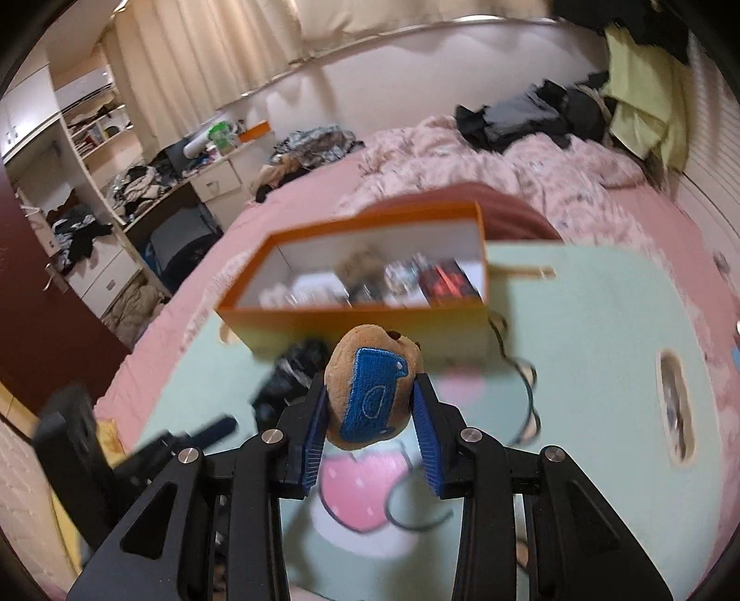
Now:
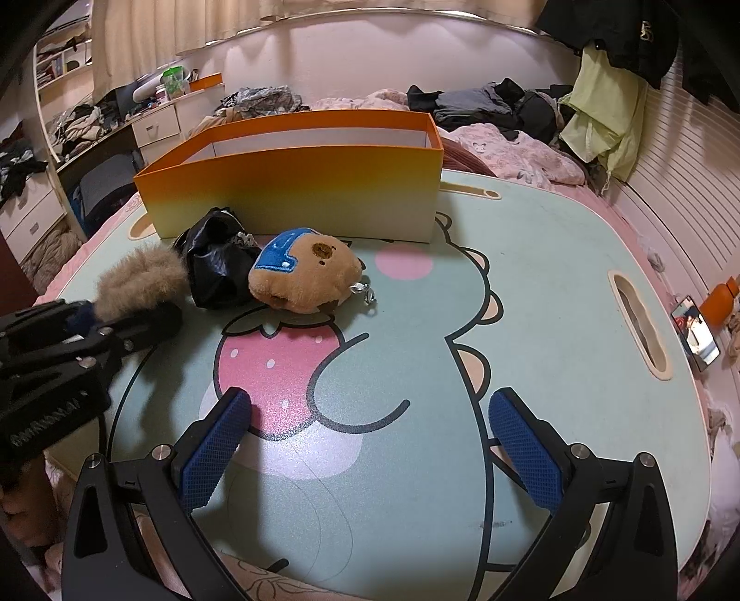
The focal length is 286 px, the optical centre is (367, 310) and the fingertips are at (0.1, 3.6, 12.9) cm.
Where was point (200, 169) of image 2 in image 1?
[279, 313]
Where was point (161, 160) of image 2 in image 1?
[237, 285]
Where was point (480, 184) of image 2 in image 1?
[536, 259]
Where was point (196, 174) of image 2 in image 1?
[276, 314]
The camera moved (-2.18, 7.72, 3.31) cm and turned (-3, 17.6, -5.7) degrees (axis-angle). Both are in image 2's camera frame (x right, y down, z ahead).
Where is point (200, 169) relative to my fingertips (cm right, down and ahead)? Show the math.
Same point in image 1: (279, 313)
Lens distortion: too large to triangulate
Depth by eye ≈ 15.0 cm
Right of the camera ≈ -11.2 cm
Down from the camera ≈ -9.4 cm
Offset = (right, down, depth) − fingertips = (-11.2, -9.4, 15.0) − (0.1, 3.6, 12.9) = (-11.3, -13.0, 2.1) cm
Between the fingers? no
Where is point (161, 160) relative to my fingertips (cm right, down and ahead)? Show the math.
Same point in image 1: (237, 285)
Lens distortion: too large to triangulate
Depth by eye ≈ 18.1 cm
Right of the camera ≈ -18.8 cm
Down from the camera ≈ -13.6 cm
Offset = (right, down, depth) − fingertips = (-18.8, -13.6, 18.1) − (0.1, 3.6, 12.9) = (-18.9, -17.2, 5.2) cm
Between the fingers? no
